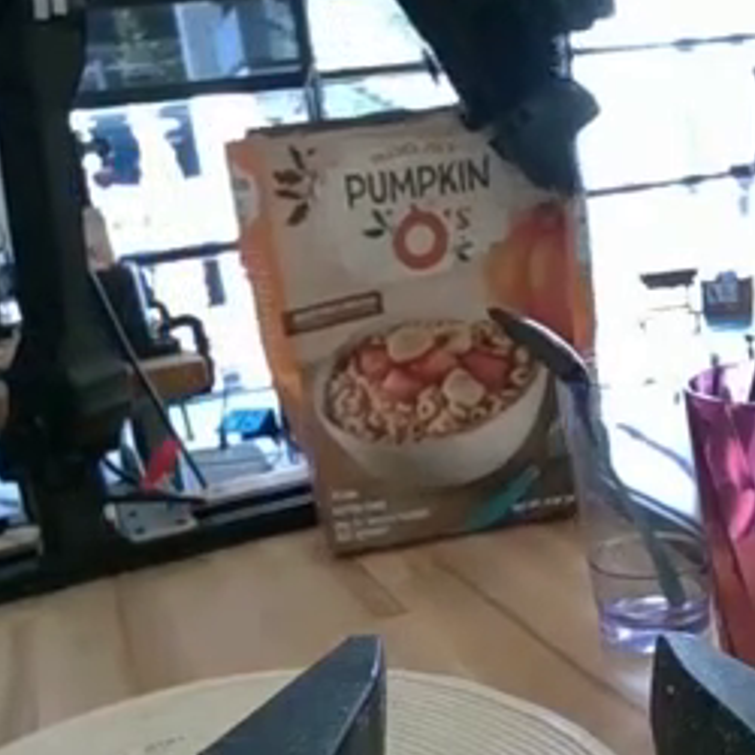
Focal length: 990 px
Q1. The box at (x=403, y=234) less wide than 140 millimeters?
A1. no

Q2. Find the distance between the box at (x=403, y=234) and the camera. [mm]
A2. 652

